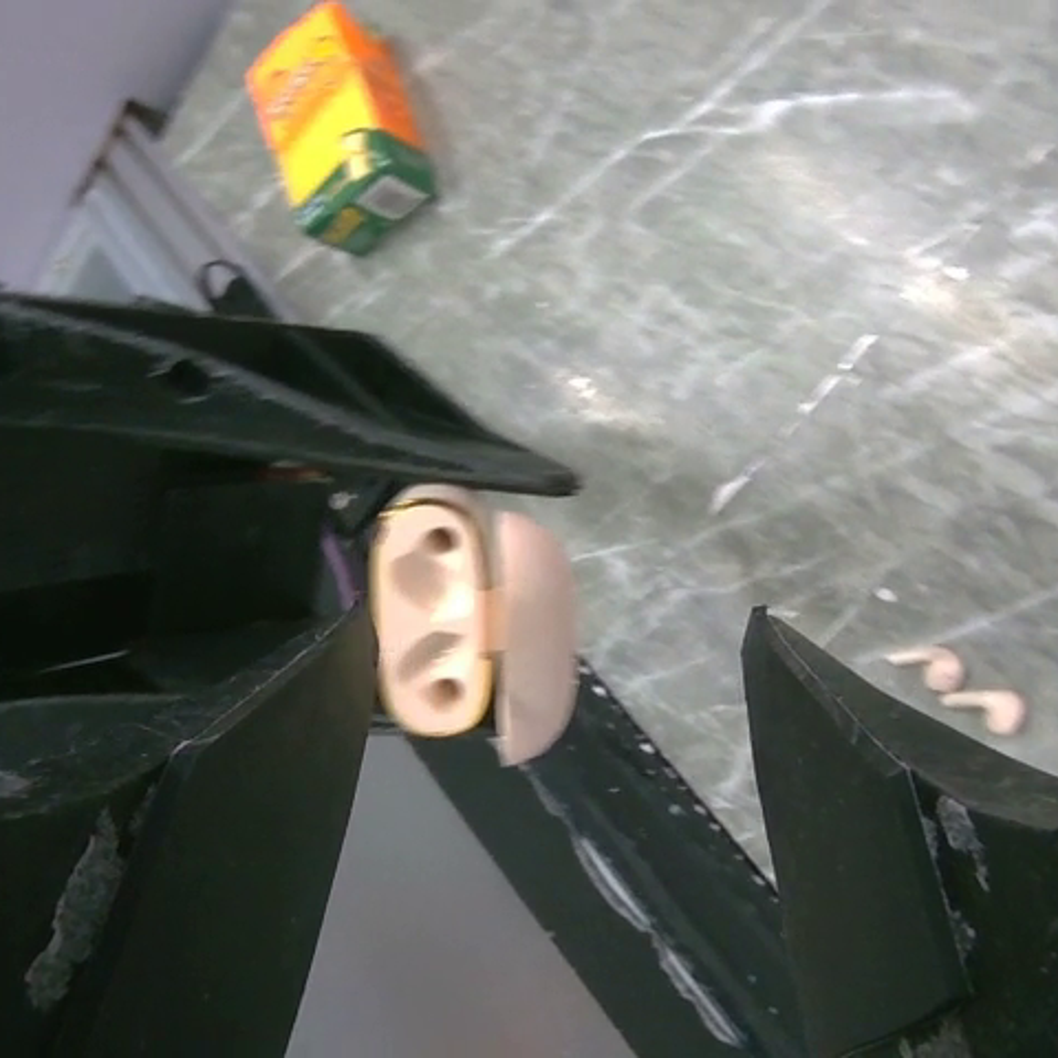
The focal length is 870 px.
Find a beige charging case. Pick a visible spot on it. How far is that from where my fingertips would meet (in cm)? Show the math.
Where the fingertips would meet: at (555, 632), depth ≈ 14.9 cm
Beige charging case: at (470, 583), depth ≈ 17.8 cm
Forward = object depth − fingertip depth = 17.8 − 14.9 = 2.9 cm
Right of the fingertips ≈ -1.9 cm
Down from the fingertips ≈ -0.6 cm
Distance = √(forward² + right² + down²) = √(2.9² + (-1.9)² + (-0.6)²) = 3.5 cm
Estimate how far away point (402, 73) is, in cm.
52.5
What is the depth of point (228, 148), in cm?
59.9
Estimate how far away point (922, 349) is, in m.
0.38
